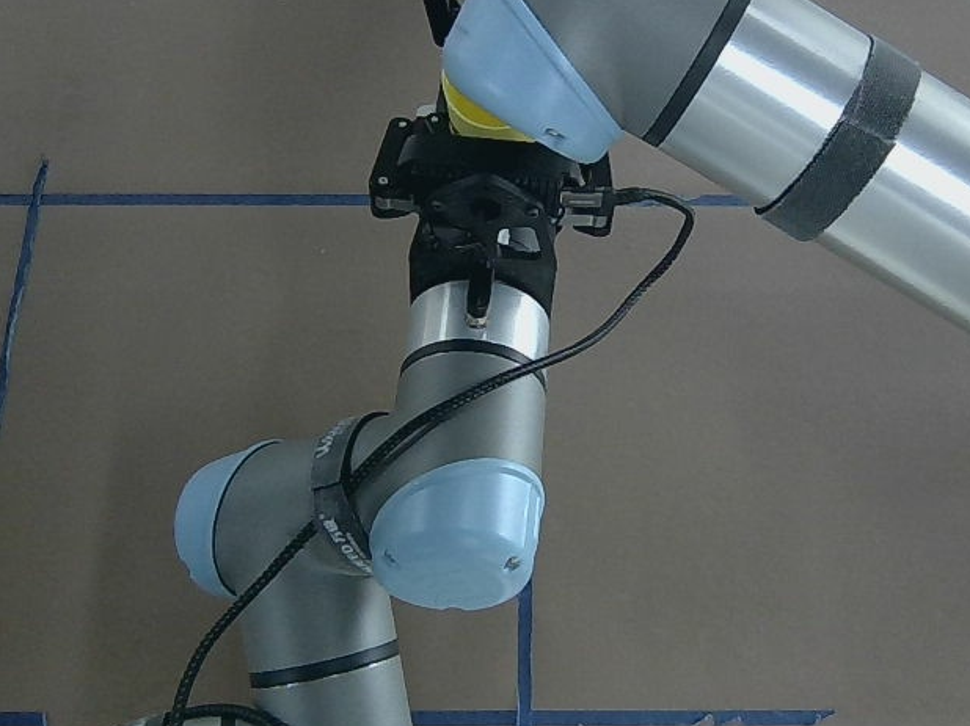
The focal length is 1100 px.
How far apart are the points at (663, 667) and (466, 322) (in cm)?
35.0
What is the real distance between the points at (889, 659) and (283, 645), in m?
0.447
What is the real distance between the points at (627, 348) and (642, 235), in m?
0.098
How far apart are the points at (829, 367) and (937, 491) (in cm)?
12.1
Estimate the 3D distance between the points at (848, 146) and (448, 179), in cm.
20.4
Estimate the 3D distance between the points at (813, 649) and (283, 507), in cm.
42.1
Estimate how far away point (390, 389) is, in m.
0.840
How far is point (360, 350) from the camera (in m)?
0.853
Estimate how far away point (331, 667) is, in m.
0.527
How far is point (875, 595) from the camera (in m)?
0.790
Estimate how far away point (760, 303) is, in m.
0.867
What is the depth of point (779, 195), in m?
0.405
